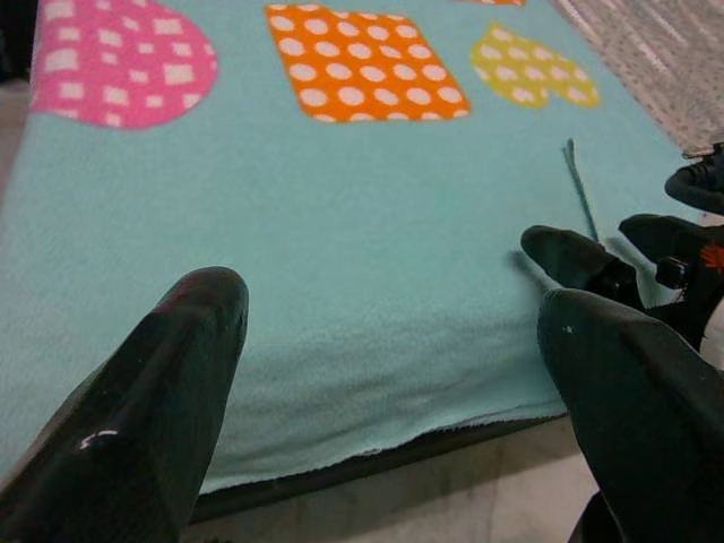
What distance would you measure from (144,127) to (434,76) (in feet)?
0.723

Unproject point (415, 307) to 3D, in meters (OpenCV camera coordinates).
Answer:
(0.025, 0.018, 0.236)

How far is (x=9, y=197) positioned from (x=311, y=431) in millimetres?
180

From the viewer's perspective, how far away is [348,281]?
23.5cm

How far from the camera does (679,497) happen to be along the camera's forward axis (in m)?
0.061

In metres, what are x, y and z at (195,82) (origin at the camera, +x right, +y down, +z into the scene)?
(-0.109, -0.120, 0.290)

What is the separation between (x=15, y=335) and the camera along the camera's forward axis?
7.18 inches

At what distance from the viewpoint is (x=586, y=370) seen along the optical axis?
83mm

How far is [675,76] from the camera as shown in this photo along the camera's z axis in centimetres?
49.8

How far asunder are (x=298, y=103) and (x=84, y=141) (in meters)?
0.128

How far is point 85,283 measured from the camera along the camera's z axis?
0.199 m

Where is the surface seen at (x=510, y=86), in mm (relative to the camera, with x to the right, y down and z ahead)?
(120, -154, 383)

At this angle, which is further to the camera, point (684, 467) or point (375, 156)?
point (375, 156)

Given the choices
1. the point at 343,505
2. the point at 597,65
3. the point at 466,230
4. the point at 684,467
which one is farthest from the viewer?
the point at 343,505

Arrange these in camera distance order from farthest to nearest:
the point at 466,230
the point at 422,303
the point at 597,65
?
1. the point at 597,65
2. the point at 466,230
3. the point at 422,303

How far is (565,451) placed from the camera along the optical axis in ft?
2.277

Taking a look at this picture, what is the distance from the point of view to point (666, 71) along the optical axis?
1.636ft

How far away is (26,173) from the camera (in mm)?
221

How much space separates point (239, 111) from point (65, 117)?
93mm

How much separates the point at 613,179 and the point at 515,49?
0.549 ft

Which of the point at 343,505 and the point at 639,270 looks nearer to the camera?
the point at 639,270

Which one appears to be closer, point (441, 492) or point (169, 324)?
point (169, 324)

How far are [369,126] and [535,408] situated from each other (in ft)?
0.678
